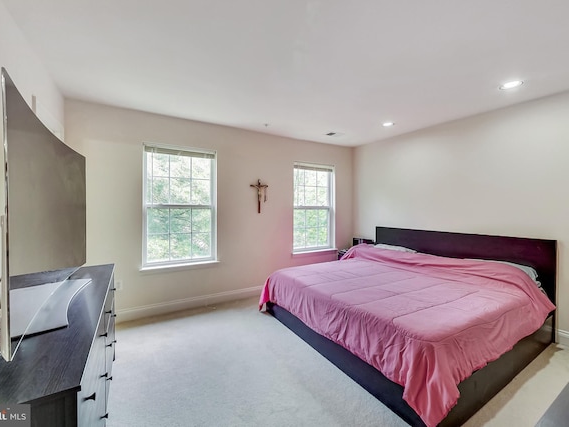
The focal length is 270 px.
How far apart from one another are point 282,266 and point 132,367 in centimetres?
241

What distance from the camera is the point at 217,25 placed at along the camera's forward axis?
1.66 meters

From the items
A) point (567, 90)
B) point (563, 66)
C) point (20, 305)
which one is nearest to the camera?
point (20, 305)

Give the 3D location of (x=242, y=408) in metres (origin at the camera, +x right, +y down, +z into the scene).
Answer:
(-0.28, 1.30, 1.77)

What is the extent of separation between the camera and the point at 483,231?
3.19m

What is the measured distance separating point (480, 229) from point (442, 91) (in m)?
1.72

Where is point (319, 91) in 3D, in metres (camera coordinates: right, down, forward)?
(0.34, -1.19, 2.59)

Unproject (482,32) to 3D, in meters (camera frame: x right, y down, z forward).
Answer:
(1.27, -1.17, 1.72)

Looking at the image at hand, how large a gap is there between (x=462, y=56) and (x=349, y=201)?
10.2 feet

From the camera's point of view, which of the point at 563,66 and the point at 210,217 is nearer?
the point at 563,66

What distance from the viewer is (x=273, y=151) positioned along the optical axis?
13.4 ft

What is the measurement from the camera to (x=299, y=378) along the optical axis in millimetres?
2082

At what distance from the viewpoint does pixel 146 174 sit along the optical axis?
10.5 feet

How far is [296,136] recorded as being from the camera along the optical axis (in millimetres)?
4190

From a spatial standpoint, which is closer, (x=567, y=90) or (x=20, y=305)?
(x=20, y=305)

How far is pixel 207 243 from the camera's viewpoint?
3636mm

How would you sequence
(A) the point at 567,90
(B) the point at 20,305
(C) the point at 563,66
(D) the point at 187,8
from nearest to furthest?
(B) the point at 20,305 → (D) the point at 187,8 → (C) the point at 563,66 → (A) the point at 567,90

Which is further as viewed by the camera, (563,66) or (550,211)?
(550,211)

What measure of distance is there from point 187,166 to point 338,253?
2888mm

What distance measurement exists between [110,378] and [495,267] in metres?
3.53

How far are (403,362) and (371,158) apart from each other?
3593 mm

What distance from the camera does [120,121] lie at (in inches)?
119

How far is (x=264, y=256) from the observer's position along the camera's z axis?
4043 mm
